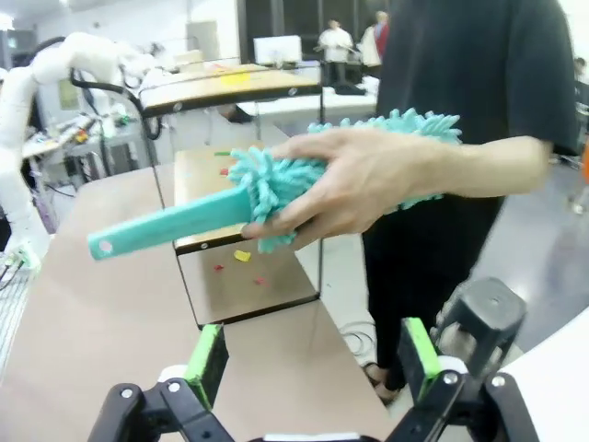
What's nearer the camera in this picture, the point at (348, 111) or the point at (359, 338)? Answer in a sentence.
Of the point at (359, 338) and the point at (348, 111), the one nearer the lens is the point at (359, 338).
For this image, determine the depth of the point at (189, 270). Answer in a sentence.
The distance between the camera and the point at (189, 270) comes out to 0.62 m.
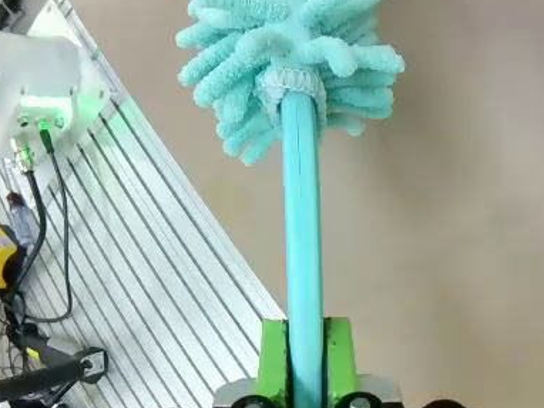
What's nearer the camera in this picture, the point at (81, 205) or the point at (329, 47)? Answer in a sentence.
Of the point at (329, 47) and the point at (81, 205), the one nearer the lens is the point at (329, 47).
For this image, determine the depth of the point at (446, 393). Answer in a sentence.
The distance between the camera and the point at (446, 393) comes out to 0.33 m.
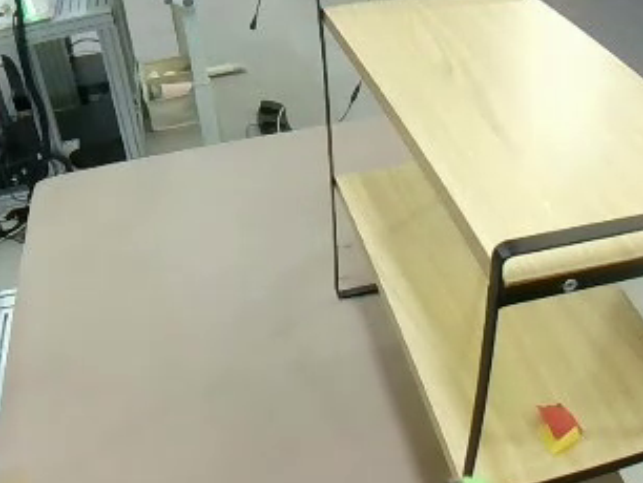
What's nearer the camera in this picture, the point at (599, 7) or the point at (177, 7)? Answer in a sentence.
Of the point at (177, 7) and the point at (599, 7), the one nearer the lens is the point at (177, 7).
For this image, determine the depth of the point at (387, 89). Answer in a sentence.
The distance between the camera and the point at (387, 89) comes out to 0.52 m.
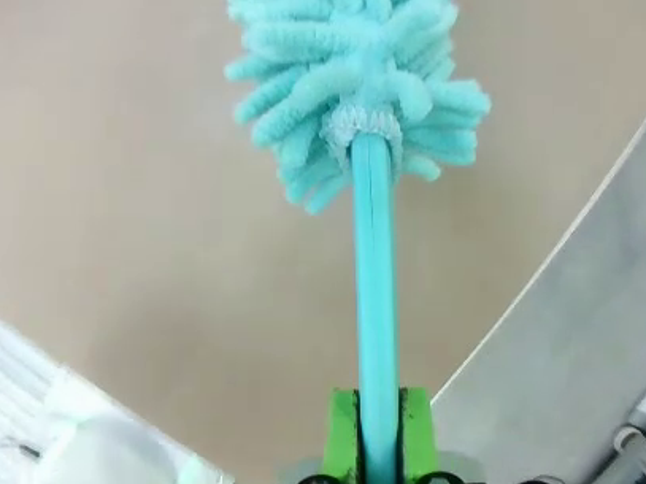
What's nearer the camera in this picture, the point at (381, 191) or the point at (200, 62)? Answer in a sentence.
Of the point at (200, 62) and the point at (381, 191), the one nearer the lens is the point at (381, 191).
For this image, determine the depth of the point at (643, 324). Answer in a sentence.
The distance between the camera and the point at (643, 324) comes out to 1.31 m.
